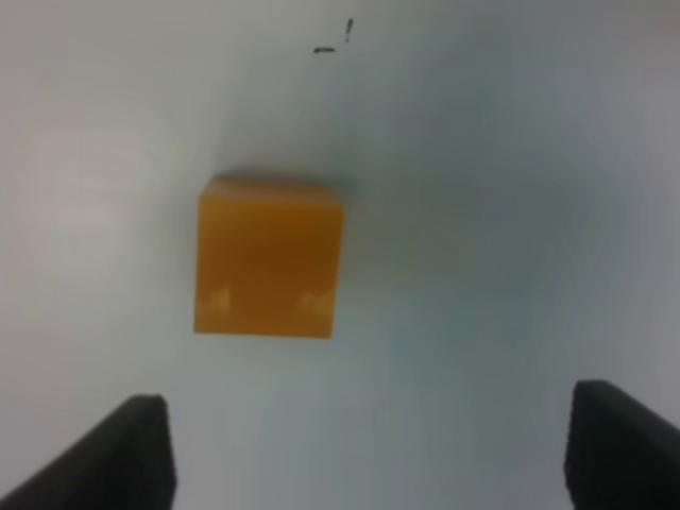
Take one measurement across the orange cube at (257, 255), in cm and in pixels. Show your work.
Physical size: about 3.8 cm
Opposite edges: (198, 253), (338, 259)
Apparent size = sqrt((338 - 198)^2 + (259 - 253)^2) = 140 px
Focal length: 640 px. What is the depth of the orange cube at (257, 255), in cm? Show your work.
Depth = focal length * physical size / apparent size = 640 * 3.8 / 140 = 17.4 cm
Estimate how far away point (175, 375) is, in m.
0.222
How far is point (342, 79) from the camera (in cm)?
20.7
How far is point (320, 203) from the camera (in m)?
0.178
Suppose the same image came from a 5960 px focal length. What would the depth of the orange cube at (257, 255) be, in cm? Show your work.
Depth = focal length * physical size / apparent size = 5960 * 3.8 / 140 = 161.8 cm
